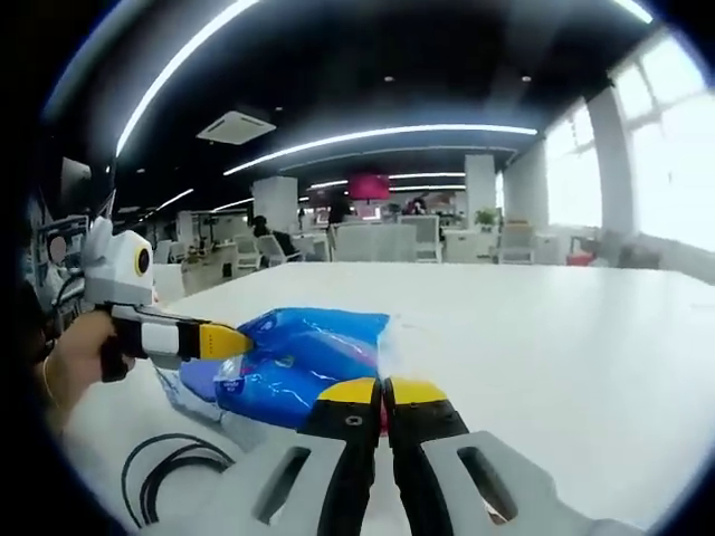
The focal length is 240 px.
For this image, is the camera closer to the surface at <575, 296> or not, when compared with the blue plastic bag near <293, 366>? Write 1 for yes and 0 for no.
0
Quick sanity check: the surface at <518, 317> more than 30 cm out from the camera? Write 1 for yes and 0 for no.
1
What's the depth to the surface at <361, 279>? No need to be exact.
It's roughly 76 cm from the lens.
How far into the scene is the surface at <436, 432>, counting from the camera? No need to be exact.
Its depth is about 6 cm.
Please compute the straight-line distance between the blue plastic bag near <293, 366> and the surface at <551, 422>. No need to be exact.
About 24 cm apart.
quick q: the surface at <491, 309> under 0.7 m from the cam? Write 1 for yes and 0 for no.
1
